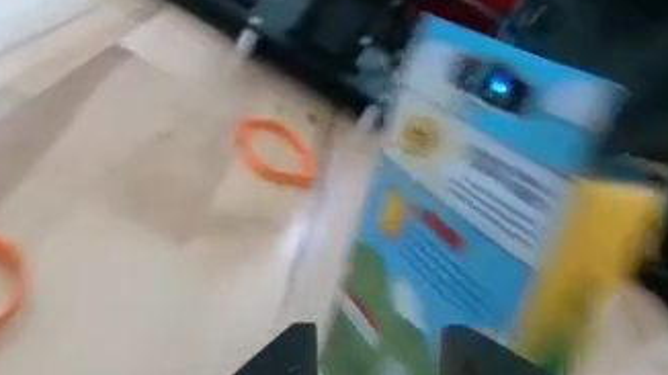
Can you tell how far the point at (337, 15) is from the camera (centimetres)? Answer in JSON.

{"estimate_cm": 49.6}

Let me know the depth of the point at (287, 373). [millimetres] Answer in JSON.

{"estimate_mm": 83}

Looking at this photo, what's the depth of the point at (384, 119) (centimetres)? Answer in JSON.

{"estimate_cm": 51.8}

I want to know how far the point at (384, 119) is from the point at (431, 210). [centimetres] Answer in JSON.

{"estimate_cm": 35.6}

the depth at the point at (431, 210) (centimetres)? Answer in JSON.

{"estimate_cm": 16.7}

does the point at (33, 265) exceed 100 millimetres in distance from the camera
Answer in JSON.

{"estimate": true}

